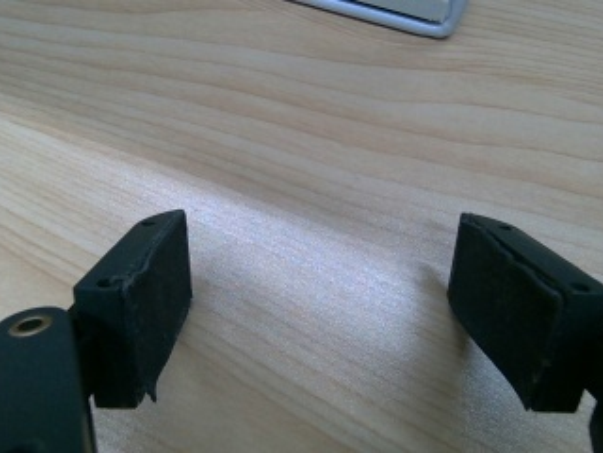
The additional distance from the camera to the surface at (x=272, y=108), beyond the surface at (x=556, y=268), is 0.066 meters.
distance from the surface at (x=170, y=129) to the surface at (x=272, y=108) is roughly 0.034 meters
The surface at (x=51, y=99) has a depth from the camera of 0.135 meters.
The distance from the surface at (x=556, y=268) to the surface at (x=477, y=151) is 0.068 meters.
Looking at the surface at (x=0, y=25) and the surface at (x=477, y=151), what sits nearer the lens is the surface at (x=477, y=151).
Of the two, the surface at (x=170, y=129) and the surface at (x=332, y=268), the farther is the surface at (x=170, y=129).
